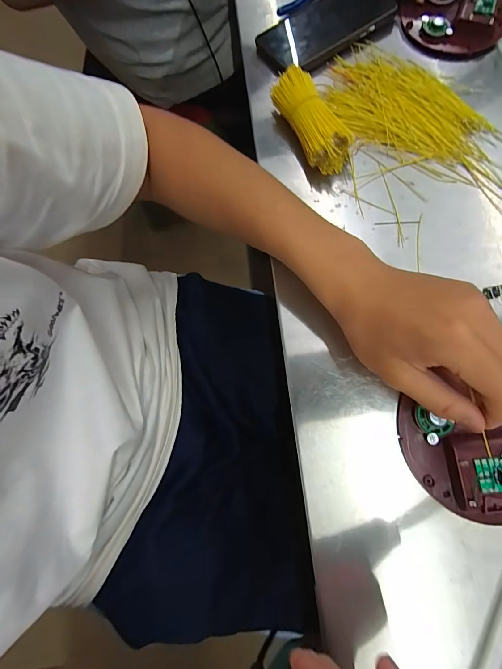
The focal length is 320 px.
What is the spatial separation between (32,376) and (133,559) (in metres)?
0.243

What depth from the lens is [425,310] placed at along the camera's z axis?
0.168 m

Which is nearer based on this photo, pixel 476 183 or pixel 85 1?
pixel 476 183

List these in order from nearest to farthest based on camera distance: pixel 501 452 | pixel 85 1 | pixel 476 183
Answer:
pixel 501 452
pixel 476 183
pixel 85 1

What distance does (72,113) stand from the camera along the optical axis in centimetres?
21.4

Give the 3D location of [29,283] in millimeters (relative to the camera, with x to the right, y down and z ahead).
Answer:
(-141, -38, 233)

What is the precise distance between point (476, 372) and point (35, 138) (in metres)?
0.288

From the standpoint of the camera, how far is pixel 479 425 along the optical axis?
0.189 meters

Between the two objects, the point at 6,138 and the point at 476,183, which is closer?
the point at 6,138

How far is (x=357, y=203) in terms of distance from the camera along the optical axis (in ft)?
0.960

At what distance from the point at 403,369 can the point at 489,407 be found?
0.050 meters

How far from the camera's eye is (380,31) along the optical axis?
0.321 metres

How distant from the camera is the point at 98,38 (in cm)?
55.9

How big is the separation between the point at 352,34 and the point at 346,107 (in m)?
0.099

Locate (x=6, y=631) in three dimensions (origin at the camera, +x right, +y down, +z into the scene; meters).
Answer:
(-0.152, 0.187, 0.263)

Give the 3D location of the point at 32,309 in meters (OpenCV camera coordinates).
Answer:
(-0.141, -0.021, 0.238)

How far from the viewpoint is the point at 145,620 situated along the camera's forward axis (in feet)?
1.269

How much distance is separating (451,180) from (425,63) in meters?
0.162

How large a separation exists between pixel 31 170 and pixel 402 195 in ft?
0.967

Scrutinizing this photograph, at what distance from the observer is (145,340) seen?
0.385 metres

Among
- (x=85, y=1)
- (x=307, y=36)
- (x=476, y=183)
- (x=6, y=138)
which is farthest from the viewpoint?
(x=85, y=1)

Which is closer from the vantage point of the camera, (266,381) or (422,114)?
(422,114)

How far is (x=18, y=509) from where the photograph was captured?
260 mm
